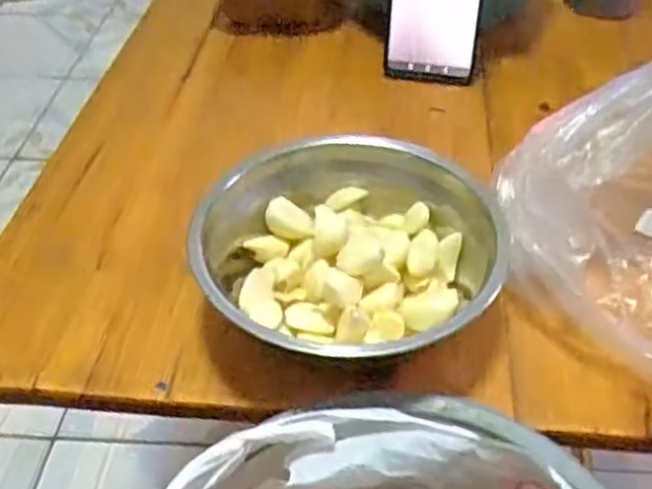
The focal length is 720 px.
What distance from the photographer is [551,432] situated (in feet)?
1.213

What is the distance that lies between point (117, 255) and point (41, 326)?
6.4cm

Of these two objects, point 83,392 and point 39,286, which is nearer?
point 83,392

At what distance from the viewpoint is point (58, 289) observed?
0.438m

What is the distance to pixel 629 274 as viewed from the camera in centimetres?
43.8

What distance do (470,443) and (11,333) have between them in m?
0.264

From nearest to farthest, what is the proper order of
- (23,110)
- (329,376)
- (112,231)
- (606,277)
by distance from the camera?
(329,376)
(606,277)
(112,231)
(23,110)

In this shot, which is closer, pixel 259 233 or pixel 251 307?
pixel 251 307

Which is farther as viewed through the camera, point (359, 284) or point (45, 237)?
point (45, 237)

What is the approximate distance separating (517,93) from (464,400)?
0.314 meters

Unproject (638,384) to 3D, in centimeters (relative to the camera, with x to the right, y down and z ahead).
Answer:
(17.0, 7.6, 38.3)

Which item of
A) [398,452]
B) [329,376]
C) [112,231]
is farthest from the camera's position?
[112,231]

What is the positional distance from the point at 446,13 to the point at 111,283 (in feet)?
1.119

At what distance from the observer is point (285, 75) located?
61.2 centimetres

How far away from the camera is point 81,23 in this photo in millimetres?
1779

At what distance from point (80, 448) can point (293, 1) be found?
24.54 inches

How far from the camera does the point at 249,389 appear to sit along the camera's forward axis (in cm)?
38.2

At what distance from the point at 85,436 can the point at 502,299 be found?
0.694 metres

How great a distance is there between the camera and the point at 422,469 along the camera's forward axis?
35.1cm

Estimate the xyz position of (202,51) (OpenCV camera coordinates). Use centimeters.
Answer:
(-10.9, -17.1, 63.9)

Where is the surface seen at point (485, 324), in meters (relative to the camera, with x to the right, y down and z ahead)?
(0.093, 0.047, 0.412)

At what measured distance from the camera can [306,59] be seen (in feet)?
2.078

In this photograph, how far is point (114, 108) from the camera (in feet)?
1.871
